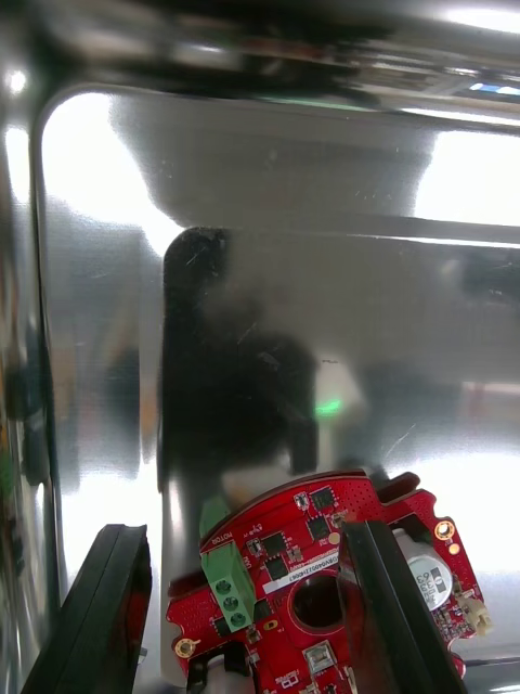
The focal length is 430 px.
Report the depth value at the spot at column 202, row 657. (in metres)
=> It's 0.12m away.
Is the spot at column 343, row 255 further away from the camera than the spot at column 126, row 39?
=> Yes.
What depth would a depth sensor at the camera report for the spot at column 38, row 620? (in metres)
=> Estimated at 0.12m.
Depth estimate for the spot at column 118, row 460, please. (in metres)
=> Estimated at 0.12m.
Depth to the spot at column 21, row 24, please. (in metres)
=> Roughly 0.08m.
